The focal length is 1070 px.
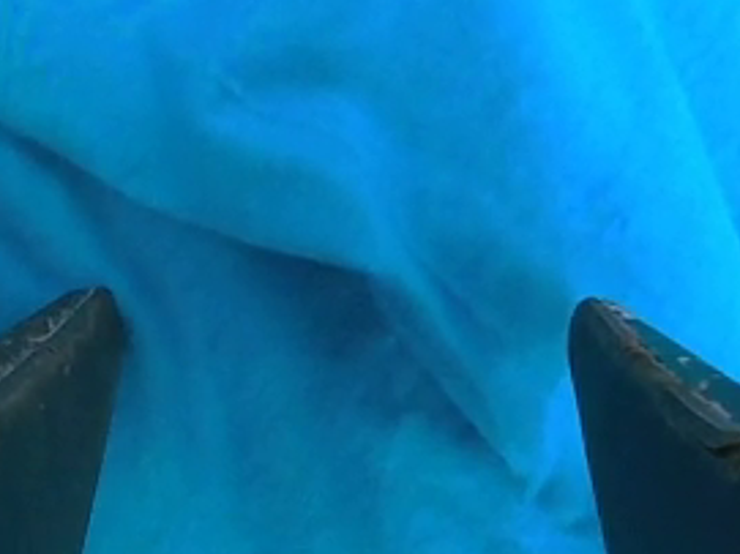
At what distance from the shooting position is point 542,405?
0.535ft

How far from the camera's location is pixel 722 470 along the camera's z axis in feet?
0.31

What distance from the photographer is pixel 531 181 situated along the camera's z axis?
0.509 feet

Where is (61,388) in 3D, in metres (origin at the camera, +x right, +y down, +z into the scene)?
(-0.036, 0.013, 0.124)

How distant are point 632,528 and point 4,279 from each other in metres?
0.09

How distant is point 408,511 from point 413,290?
0.03 m

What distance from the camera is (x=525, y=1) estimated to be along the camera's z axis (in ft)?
0.50

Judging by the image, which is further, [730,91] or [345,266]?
[730,91]

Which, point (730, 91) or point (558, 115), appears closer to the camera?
point (558, 115)

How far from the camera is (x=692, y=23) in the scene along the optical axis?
175 mm

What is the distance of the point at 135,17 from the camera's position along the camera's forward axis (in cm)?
13.9

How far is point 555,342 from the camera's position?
16.1 cm

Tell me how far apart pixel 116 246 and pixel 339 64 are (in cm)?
4.1

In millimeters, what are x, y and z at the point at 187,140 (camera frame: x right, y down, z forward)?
(-25, -19, 143)

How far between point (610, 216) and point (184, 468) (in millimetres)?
73

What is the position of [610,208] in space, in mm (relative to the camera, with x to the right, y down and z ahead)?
(36, -10, 159)

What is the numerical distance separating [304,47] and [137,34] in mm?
23

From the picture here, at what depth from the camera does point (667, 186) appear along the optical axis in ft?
0.54

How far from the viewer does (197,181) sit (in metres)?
0.14

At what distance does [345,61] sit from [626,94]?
0.04 metres
